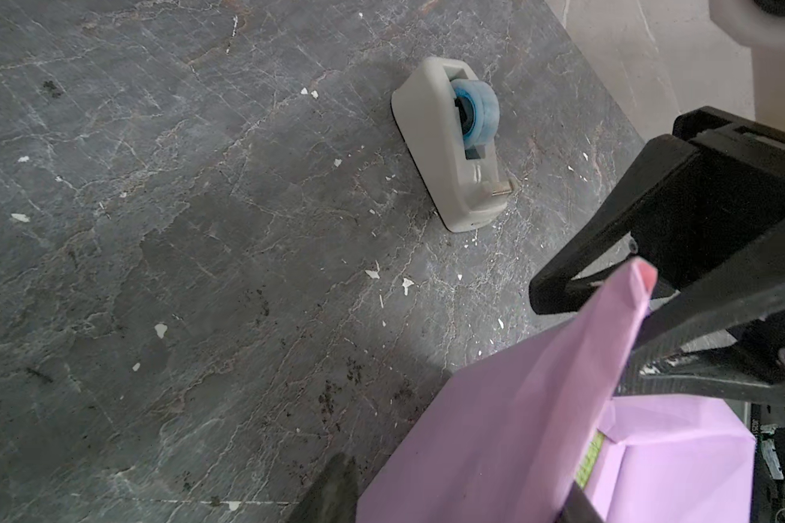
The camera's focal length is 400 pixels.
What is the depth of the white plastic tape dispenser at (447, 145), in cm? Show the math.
Actual size ≈ 6.7 cm
Edge pixels: (414, 161), (498, 122)
Apparent size = √((498 − 414)² + (161 − 122)²) = 93 px
Depth = focal length × actual size / apparent size = 400 × 6.7 / 93 = 28.8 cm
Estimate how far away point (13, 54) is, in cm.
18.8
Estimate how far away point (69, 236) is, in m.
0.174
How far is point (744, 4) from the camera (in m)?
0.111
